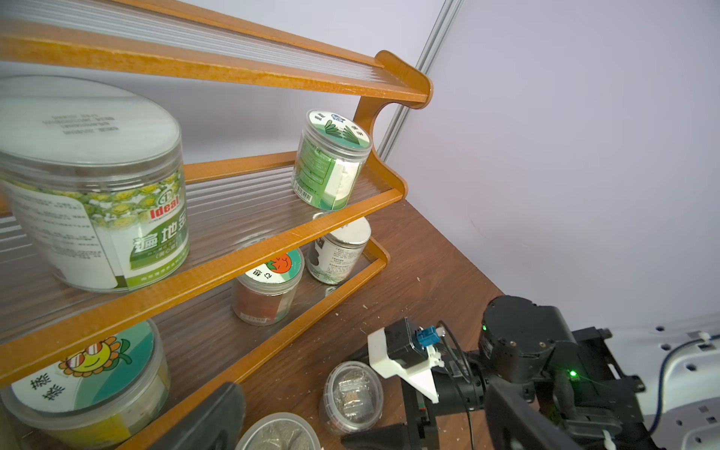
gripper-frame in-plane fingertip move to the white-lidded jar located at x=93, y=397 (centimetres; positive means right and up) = -18.9, -8.2
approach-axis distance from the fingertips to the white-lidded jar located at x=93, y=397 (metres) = 0.051
